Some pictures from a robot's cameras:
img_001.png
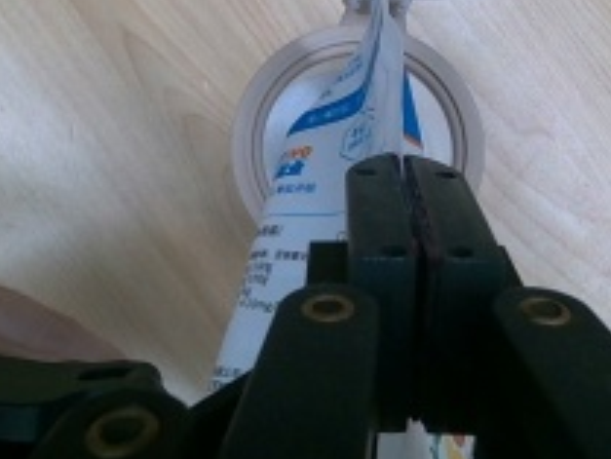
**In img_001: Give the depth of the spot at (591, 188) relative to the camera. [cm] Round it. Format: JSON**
{"result_cm": 29}

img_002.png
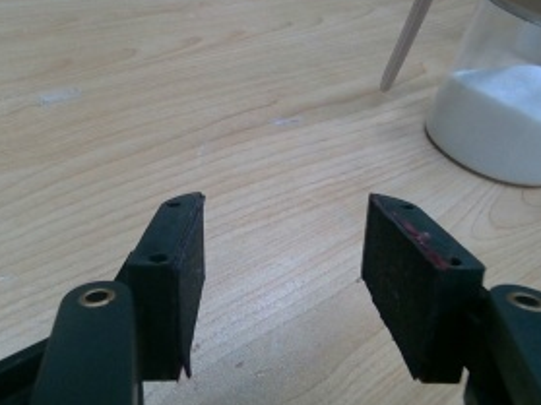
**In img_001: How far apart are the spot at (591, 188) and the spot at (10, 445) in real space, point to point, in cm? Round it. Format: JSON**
{"result_cm": 26}

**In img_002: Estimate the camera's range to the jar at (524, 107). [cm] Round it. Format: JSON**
{"result_cm": 20}

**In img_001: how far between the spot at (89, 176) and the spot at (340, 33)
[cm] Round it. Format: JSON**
{"result_cm": 15}

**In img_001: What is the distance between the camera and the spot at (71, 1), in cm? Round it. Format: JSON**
{"result_cm": 28}

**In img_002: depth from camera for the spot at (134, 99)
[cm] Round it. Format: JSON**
{"result_cm": 23}

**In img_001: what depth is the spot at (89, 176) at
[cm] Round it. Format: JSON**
{"result_cm": 29}

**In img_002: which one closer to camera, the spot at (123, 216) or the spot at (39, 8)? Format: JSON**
{"result": "spot at (123, 216)"}

